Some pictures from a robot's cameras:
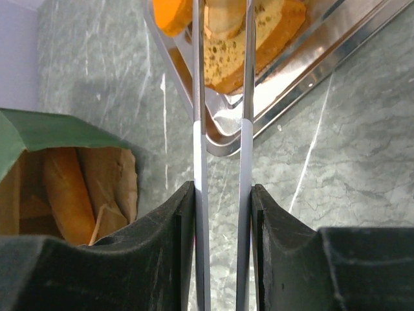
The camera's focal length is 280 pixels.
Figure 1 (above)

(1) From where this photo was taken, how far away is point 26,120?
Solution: Point 26,120 sits about 16.5 inches away.
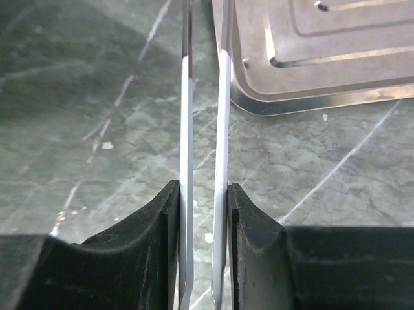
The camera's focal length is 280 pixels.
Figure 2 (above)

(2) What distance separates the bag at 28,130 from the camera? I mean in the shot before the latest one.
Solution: I'd say 15.0 inches.
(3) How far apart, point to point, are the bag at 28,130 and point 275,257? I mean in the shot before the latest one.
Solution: Best guess: 15.6 inches.
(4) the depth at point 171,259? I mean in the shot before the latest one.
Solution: Around 4.0 inches.
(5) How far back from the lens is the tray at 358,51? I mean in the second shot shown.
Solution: Its depth is about 8.7 inches.
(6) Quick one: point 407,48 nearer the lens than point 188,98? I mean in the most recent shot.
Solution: no
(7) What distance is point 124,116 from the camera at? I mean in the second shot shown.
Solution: Its depth is about 9.3 inches.
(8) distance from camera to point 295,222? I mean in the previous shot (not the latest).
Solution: It's 3.5 inches away.
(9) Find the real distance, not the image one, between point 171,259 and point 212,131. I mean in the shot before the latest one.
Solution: Looks like 7.8 inches.
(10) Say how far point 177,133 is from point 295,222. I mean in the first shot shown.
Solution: That's roughly 10.3 inches.
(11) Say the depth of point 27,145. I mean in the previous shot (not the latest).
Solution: Its depth is about 12.9 inches.
